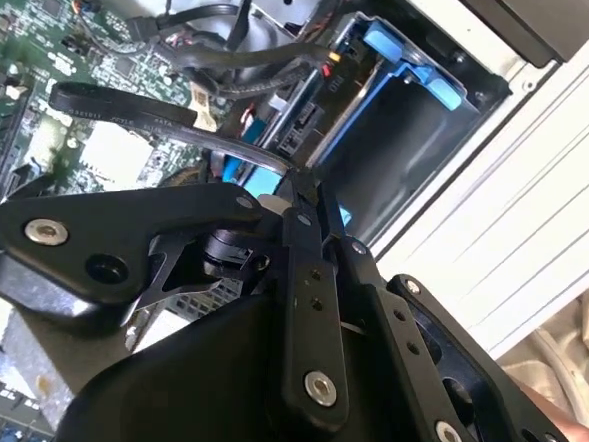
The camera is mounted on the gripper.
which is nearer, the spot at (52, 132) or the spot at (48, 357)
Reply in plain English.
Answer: The spot at (48, 357), by the look of it.
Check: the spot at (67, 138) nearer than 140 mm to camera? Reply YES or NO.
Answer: NO
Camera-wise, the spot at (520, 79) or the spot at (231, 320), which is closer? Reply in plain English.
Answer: Closer: the spot at (231, 320)
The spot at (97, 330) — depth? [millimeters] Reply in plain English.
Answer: Around 67 mm.
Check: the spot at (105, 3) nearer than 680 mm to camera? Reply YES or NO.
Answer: YES
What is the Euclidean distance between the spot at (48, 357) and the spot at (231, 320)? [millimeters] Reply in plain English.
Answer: About 31 mm.
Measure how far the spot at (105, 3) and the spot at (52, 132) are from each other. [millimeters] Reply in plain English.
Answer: Somewhere around 107 mm.
